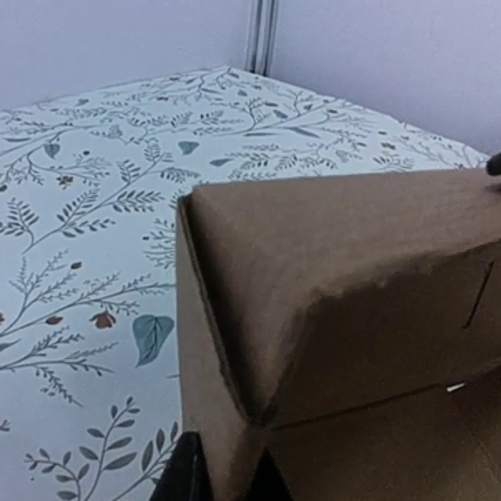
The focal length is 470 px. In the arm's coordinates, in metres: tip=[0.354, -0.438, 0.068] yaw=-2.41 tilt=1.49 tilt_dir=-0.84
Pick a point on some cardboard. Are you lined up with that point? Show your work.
Cardboard: at (406, 300)
Going straight down, the gripper lands at: (222, 454)
Offset right in the image ≈ 0.059 m
Offset up in the image ≈ 0.056 m
Image right, in the arm's axes = (cos(yaw), sin(yaw)) = (cos(-2.41), sin(-2.41)) = (-0.744, -0.668)
Image up, in the arm's axes = (-sin(yaw), cos(yaw)) = (0.668, -0.744)
Move = offset right × image right + offset up × image up = 0.059 × (-0.744, -0.668) + 0.056 × (0.668, -0.744) = (-0.006, -0.081) m
New position = tip + move = (0.354, -0.438) + (-0.006, -0.081) = (0.348, -0.519) m
Distance to move = √((-0.006)² + (-0.081)²) = 0.081 m
Lined up (within 0.02 m)? 0.081 ≥ 0.02, so no
